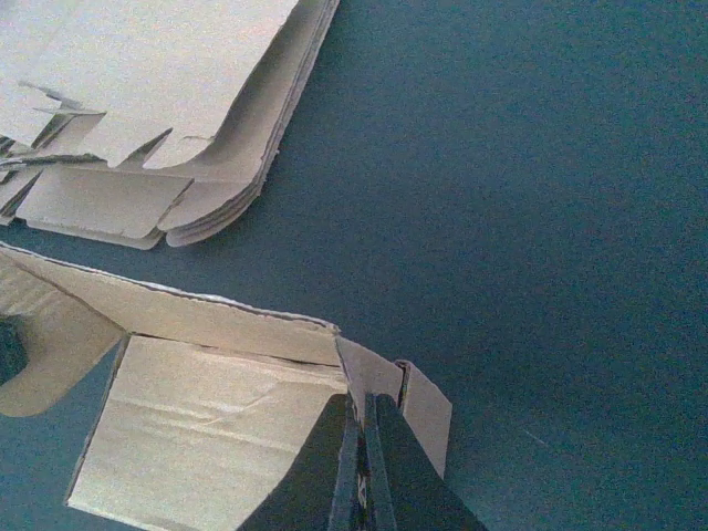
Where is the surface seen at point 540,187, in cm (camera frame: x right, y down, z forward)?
(10.7, -4.5, 24.2)

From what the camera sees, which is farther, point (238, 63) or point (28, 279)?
point (238, 63)

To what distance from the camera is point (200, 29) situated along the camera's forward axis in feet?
1.16

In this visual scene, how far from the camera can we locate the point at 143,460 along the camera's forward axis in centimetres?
13.9

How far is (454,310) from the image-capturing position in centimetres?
23.1

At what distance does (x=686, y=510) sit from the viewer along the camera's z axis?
0.17m

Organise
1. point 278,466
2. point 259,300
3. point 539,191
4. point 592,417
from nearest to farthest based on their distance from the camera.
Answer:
point 278,466
point 592,417
point 539,191
point 259,300

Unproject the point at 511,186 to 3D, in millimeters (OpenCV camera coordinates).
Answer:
(93, -46, 248)

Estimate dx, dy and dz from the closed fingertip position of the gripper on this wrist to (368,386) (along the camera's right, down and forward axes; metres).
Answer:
(0.002, -0.005, 0.006)

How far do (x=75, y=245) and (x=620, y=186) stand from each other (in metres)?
0.39

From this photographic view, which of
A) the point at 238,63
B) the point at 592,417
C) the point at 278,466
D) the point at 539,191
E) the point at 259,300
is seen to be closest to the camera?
the point at 278,466

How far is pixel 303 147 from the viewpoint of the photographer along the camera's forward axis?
0.31 meters

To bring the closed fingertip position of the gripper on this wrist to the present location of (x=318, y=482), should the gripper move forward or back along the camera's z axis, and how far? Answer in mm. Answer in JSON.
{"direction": "back", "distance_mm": 35}

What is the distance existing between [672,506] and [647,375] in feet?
0.17

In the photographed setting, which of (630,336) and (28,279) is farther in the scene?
(630,336)

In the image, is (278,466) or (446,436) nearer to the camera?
(278,466)

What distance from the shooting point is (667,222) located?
0.700 feet

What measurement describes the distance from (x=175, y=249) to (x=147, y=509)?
0.21 metres

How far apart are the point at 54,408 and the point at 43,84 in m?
0.30

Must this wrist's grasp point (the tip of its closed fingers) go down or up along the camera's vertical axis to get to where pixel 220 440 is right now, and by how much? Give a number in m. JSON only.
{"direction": "down", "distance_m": 0.020}

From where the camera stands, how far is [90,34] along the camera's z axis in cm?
40.9

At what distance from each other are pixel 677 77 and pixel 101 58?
1.465 ft

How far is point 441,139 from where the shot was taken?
0.28 m

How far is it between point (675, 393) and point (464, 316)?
9.6 cm

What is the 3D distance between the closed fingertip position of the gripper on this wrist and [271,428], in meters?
0.04

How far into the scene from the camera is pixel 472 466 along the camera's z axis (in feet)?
0.65

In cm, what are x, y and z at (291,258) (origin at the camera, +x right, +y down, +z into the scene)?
(-3.7, -0.6, 27.8)
